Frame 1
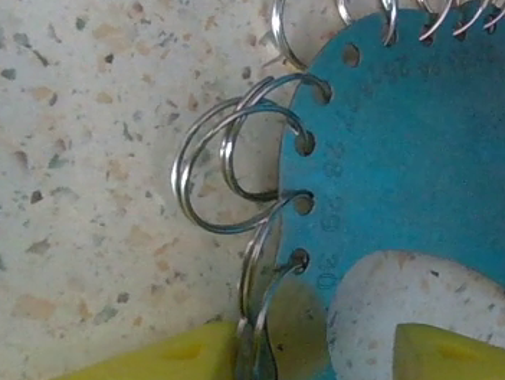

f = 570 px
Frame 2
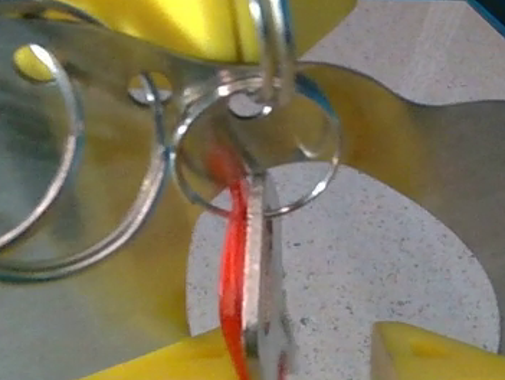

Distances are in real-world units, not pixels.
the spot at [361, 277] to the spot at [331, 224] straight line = 2.0in.
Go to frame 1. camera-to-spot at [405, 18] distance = 4.1in.
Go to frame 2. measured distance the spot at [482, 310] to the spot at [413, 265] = 2.3in.
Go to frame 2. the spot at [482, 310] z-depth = 15.8in.
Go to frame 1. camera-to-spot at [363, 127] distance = 4.0in.
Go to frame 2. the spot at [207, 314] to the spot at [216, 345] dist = 11.6in.
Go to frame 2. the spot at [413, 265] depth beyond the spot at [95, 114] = 14.1in.
